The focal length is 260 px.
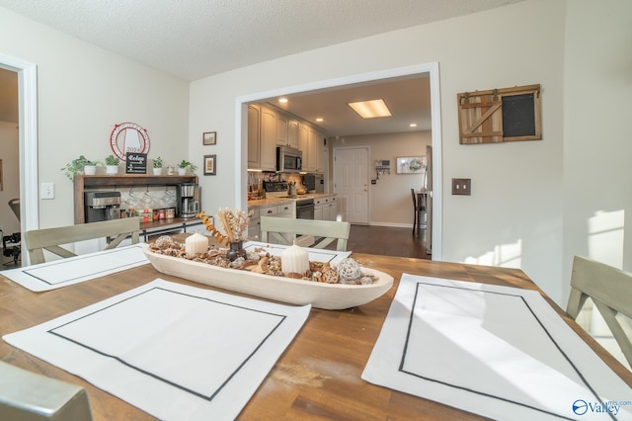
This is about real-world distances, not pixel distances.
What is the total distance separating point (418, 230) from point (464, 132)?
4.30m

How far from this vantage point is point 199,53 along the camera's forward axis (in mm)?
2508

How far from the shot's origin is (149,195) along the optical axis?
2871 millimetres

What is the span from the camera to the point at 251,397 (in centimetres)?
44

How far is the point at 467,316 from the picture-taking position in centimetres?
71

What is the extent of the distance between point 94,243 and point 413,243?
4.58m

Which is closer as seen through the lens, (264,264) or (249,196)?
(264,264)

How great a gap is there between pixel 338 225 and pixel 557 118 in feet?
5.55

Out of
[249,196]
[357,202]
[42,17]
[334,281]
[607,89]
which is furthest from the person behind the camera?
[357,202]

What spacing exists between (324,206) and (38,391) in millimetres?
5346

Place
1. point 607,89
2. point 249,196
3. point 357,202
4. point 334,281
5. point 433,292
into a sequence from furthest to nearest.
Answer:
point 357,202 > point 249,196 > point 607,89 > point 433,292 > point 334,281

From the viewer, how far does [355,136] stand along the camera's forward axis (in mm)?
7074

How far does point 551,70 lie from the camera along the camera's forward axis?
178cm

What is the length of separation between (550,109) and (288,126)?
3.67 meters

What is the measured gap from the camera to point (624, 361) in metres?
1.49

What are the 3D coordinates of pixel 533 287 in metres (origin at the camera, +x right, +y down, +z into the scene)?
(0.76, 0.27, 0.91)

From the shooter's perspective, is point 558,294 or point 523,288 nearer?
point 523,288

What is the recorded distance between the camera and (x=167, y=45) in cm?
236

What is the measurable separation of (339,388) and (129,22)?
2.77 meters

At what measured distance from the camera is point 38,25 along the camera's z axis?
6.57 ft

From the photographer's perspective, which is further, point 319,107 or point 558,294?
point 319,107

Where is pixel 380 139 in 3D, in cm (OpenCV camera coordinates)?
(168, -184, 681)

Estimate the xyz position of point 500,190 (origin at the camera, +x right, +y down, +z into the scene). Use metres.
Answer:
(1.35, -0.15, 1.92)
